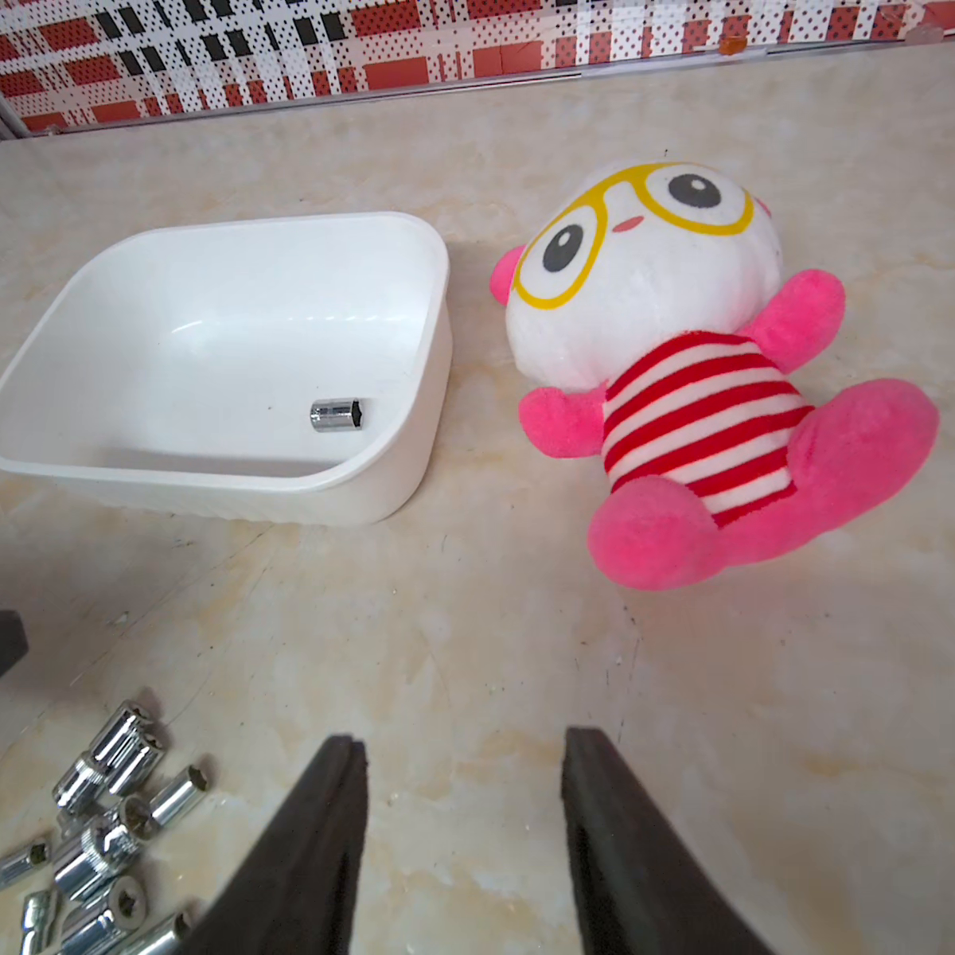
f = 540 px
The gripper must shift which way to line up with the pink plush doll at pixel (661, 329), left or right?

The answer is right.

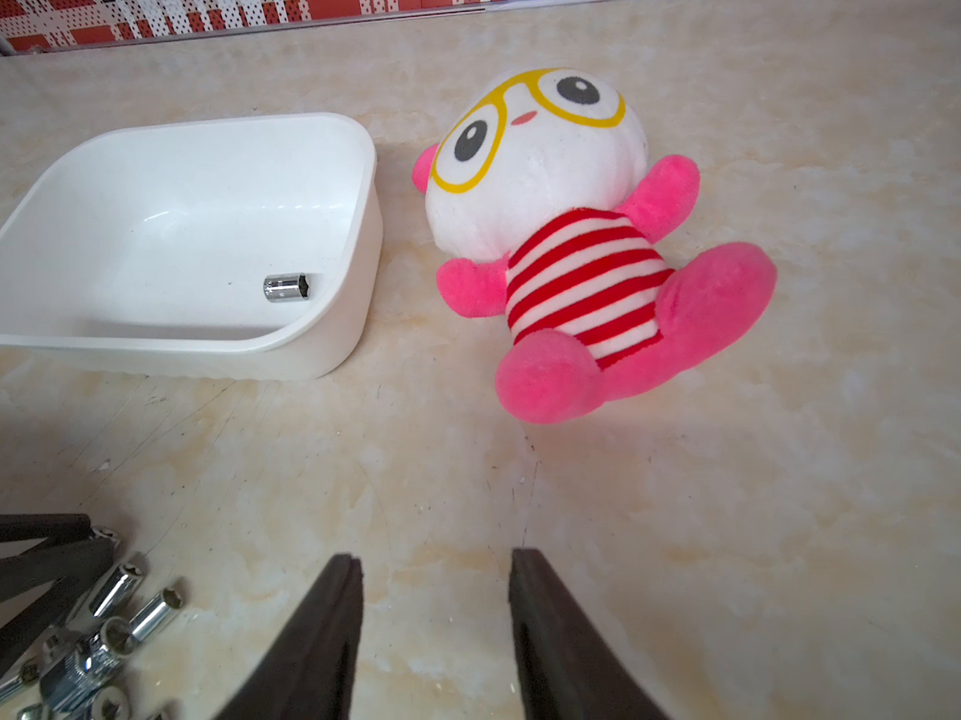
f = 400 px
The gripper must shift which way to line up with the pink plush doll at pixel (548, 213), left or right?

The answer is right.

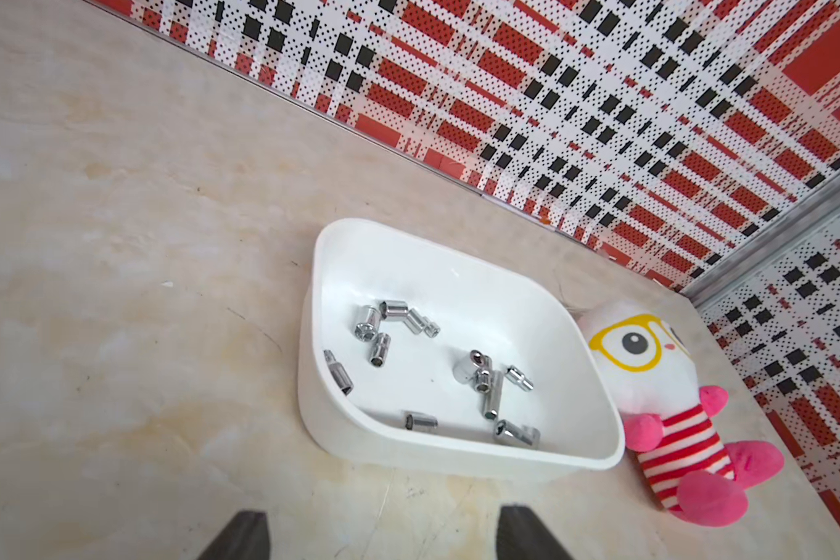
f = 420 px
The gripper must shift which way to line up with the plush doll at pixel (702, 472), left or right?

The answer is right.

